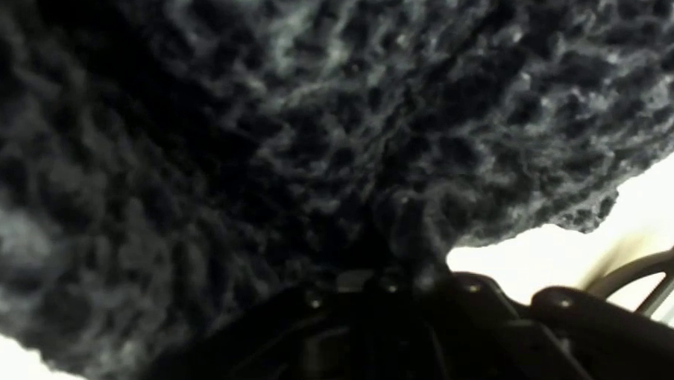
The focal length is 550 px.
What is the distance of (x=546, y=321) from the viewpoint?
119 mm

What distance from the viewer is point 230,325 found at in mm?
110

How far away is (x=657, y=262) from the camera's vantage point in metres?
0.322

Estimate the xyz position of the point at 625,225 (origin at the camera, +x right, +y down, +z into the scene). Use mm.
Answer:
(165, 20, 329)

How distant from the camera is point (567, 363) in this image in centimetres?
9.6

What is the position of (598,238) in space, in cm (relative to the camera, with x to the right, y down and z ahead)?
(15.0, 2.8, 32.9)

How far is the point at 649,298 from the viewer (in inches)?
13.02

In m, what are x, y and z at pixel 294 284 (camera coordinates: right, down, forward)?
(-0.011, 0.023, 0.135)

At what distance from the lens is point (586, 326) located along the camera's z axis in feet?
0.379

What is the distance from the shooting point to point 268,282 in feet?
0.405

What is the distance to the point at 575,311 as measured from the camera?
0.119m

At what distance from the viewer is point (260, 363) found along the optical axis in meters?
0.100
